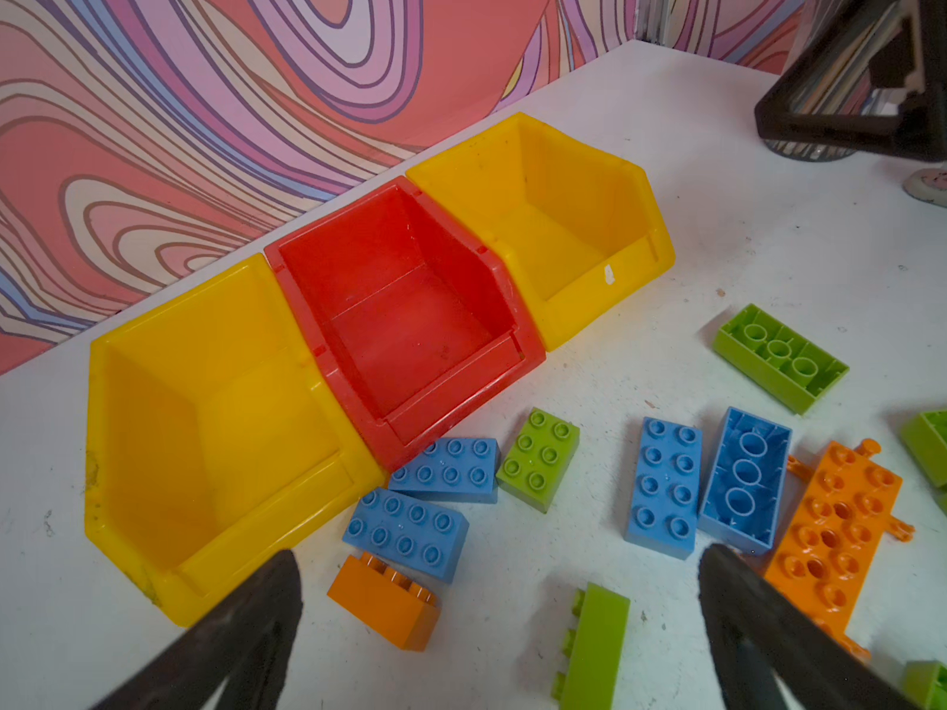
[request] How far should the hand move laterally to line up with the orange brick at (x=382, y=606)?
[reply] left by 5.3 centimeters
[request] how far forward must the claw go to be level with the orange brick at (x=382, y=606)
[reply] 5.5 centimeters
